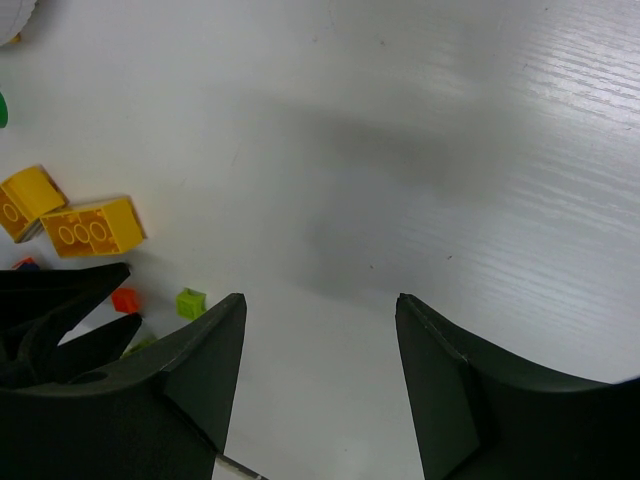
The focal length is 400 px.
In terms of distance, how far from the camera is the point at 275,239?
0.228 metres

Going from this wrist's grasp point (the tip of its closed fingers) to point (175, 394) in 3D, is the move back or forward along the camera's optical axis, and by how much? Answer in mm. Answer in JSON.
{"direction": "back", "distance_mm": 71}

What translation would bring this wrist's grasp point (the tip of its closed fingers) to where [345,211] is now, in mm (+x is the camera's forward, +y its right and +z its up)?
(56, 12, 39)

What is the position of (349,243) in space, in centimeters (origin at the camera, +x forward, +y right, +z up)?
(21.1, 1.2, 0.1)

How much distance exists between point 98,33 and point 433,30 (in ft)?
0.590

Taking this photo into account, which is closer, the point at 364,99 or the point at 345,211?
the point at 364,99

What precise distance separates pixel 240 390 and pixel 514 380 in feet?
0.865

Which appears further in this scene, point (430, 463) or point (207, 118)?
point (207, 118)

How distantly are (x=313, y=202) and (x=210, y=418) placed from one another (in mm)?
129

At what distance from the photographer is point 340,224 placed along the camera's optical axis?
209 millimetres

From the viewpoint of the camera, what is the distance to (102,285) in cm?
25.3

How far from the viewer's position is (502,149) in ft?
0.546

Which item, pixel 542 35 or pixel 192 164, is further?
pixel 192 164

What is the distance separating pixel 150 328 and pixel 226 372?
8.53 inches

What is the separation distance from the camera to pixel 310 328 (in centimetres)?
24.6

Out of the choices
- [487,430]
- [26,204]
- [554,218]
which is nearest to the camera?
[487,430]

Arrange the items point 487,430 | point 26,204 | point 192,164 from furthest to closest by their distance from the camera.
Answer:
point 26,204
point 192,164
point 487,430

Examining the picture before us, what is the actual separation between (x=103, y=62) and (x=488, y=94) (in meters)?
0.206

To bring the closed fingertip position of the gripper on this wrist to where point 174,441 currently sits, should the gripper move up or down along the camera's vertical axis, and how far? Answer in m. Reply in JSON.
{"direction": "down", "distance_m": 0.018}

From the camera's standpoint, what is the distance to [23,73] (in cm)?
24.4

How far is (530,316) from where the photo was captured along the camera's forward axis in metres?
0.192

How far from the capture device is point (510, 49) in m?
0.151

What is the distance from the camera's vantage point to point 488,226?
0.182 meters

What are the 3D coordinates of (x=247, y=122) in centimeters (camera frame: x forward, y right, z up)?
(20.4, -4.1, 6.4)

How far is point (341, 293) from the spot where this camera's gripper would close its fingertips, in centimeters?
7.9

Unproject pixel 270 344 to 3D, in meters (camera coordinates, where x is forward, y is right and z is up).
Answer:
(0.265, -0.038, -0.067)

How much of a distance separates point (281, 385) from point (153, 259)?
4.94 inches
